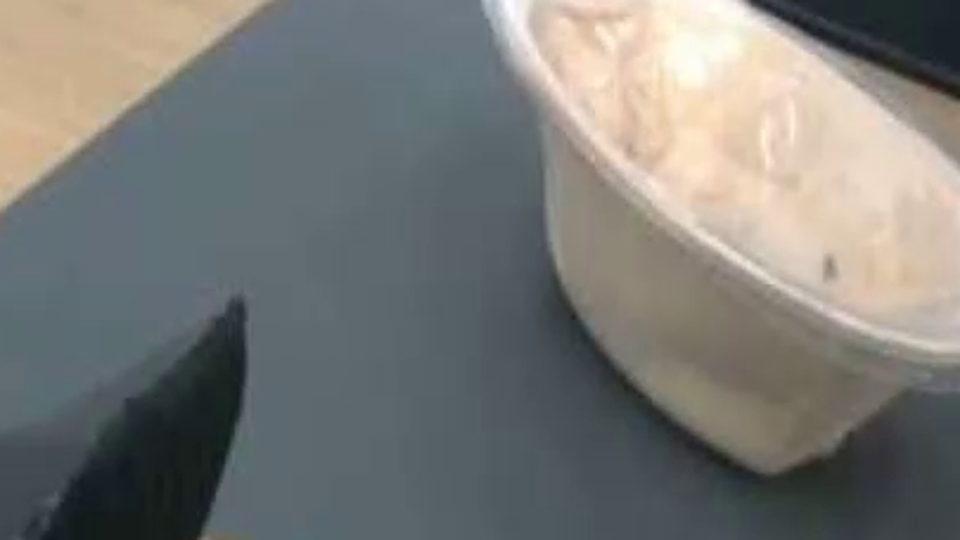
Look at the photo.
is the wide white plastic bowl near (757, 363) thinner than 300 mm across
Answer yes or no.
Yes.

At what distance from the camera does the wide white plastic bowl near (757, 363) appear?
311 mm.

